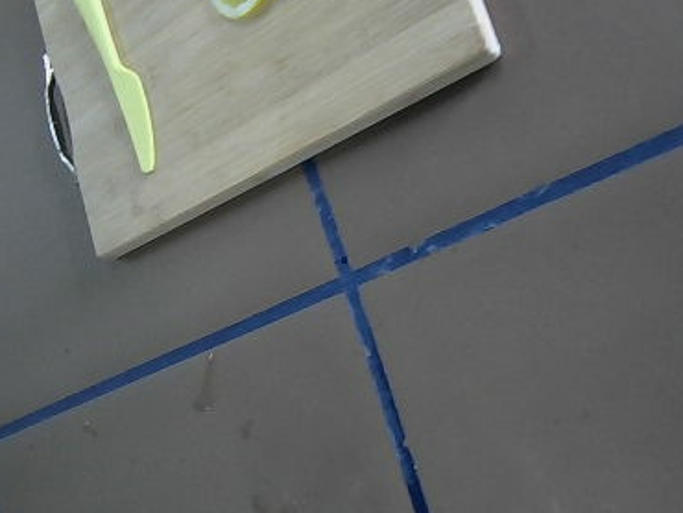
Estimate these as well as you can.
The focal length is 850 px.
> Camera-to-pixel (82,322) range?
Approx. 65.9 cm.
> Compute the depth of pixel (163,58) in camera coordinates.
Approx. 59.3 cm.
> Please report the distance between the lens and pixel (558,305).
Approx. 45.5 cm.
